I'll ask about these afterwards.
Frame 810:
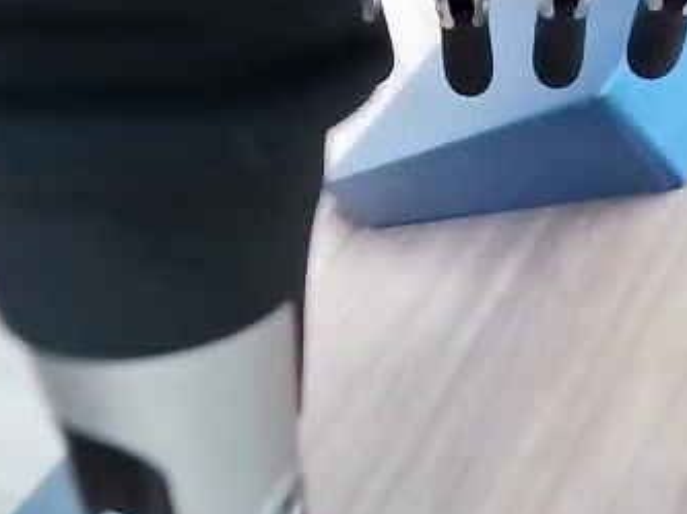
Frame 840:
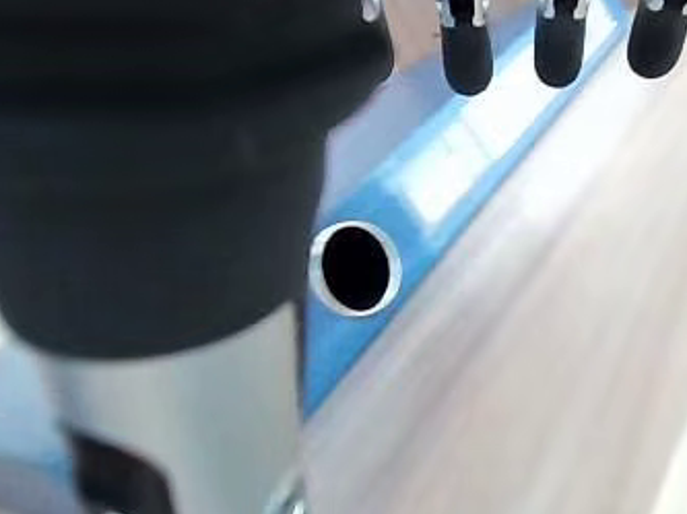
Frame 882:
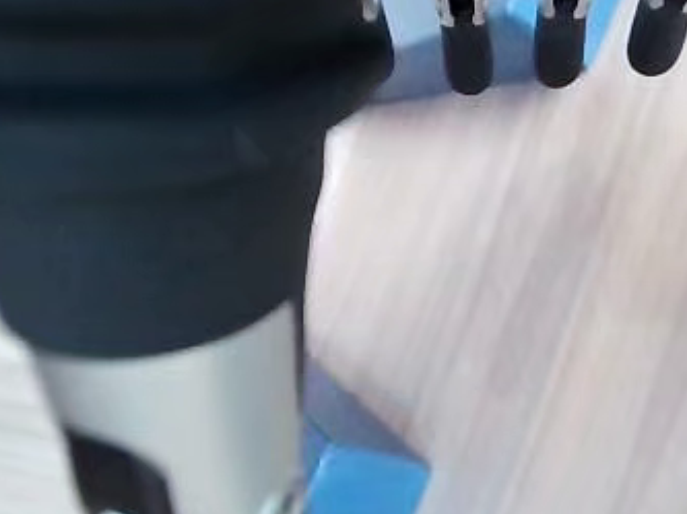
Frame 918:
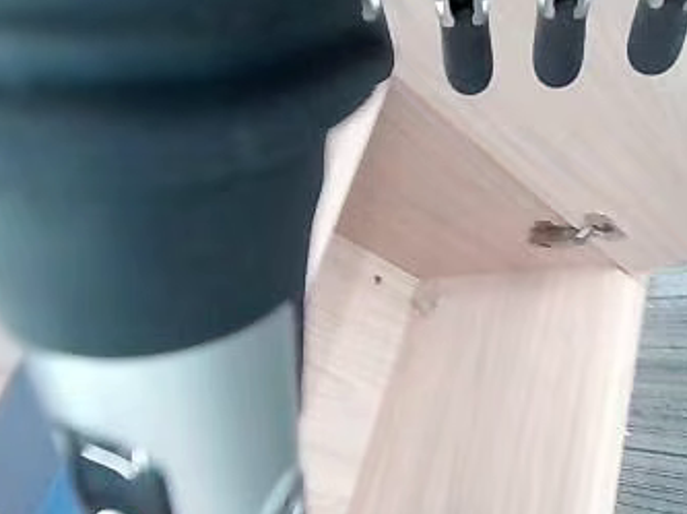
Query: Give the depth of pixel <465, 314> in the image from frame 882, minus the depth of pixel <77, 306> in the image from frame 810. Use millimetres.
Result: 233
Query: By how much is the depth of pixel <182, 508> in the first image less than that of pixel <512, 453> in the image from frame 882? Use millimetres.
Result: 175
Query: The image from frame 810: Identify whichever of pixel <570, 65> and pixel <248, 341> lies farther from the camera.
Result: pixel <570, 65>
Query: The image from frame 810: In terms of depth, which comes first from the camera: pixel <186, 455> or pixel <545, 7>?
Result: pixel <186, 455>
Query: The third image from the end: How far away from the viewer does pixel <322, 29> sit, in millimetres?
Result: 60
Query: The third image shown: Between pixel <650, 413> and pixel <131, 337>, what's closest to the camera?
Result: pixel <131, 337>
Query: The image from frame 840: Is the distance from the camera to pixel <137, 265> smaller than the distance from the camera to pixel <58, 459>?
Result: yes
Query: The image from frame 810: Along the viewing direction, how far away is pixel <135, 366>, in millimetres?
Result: 72
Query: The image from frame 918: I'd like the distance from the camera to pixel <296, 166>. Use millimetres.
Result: 72
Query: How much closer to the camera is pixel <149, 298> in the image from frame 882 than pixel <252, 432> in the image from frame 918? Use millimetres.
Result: 25
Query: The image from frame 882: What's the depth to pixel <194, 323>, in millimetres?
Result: 69
